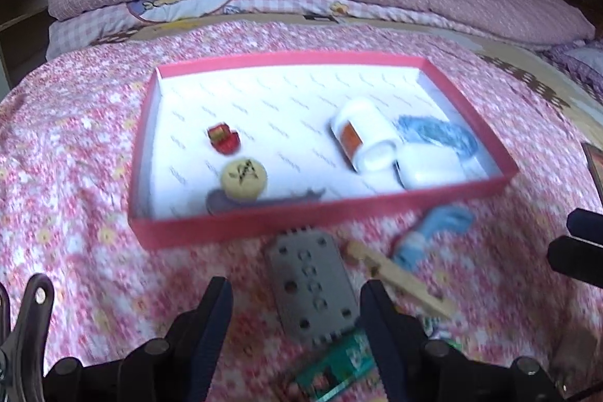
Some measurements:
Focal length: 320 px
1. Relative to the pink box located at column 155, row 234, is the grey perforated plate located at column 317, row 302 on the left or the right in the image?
Right
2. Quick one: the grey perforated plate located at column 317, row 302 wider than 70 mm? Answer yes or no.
No
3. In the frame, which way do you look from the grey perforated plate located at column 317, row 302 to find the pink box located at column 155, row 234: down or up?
Up
